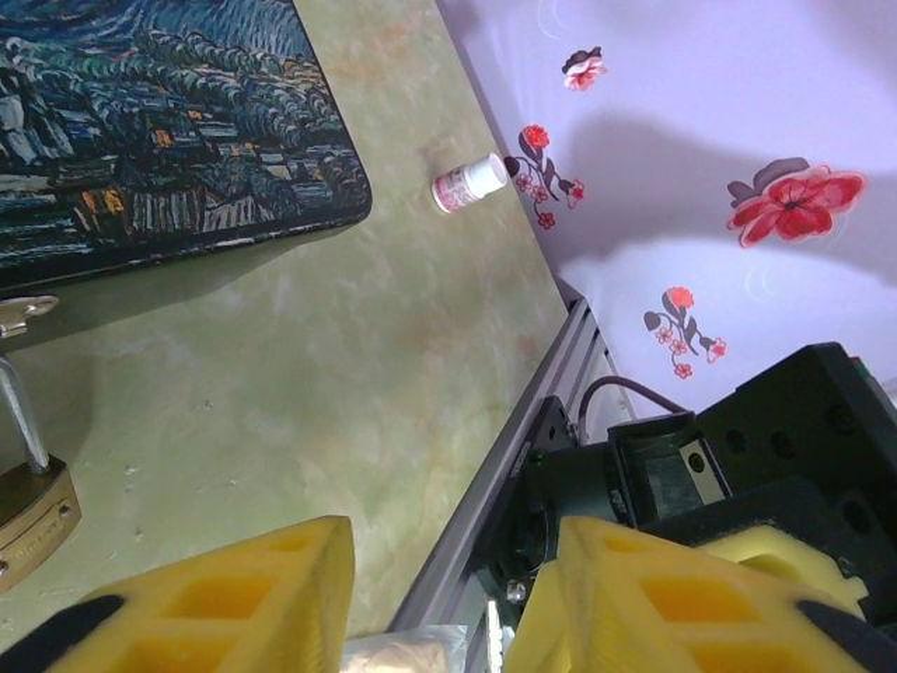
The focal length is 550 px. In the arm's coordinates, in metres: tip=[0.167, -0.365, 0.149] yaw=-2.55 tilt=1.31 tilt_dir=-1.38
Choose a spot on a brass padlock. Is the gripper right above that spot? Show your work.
Brass padlock: at (38, 501)
Where the gripper would land: (76, 577)
Gap right in the picture ≈ -0.025 m
Gap up in the picture ≈ 0.011 m
Picture right, in the arm's axes = (cos(yaw), sin(yaw)) = (cos(-2.55), sin(-2.55)) = (-0.830, -0.558)
Picture up, in the arm's axes = (-sin(yaw), cos(yaw)) = (0.558, -0.830)
Move = gap right × picture right + gap up × picture up = -0.025 × (-0.830, -0.558) + 0.011 × (0.558, -0.830) = (0.027, 0.005) m
Goal = tip + move = (0.167, -0.365) + (0.027, 0.005) = (0.194, -0.360) m
Distance to move = √(0.027² + 0.005²) = 0.027 m
Lined up (within 0.02 m)? 0.027 ≥ 0.02, so no
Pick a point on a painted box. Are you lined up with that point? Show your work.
Painted box: at (173, 129)
Where the gripper would land: (76, 577)
Gap right in the picture ≈ -0.051 m, after correcting for the viewing angle (in raw pixels, the point is right of the landing spot)
Gap up in the picture ≈ 0.082 m
Picture right, in the arm's axes = (cos(yaw), sin(yaw)) = (cos(-2.55), sin(-2.55)) = (-0.830, -0.558)
Picture up, in the arm's axes = (-sin(yaw), cos(yaw)) = (0.558, -0.830)
Move = gap right × picture right + gap up × picture up = -0.051 × (-0.830, -0.558) + 0.082 × (0.558, -0.830) = (0.088, -0.040) m
Goal = tip + move = (0.167, -0.365) + (0.088, -0.040) = (0.255, -0.405) m
Distance to move = √(0.088² + (-0.040)²) = 0.097 m
Lined up (within 0.02 m)? 0.097 ≥ 0.02, so no
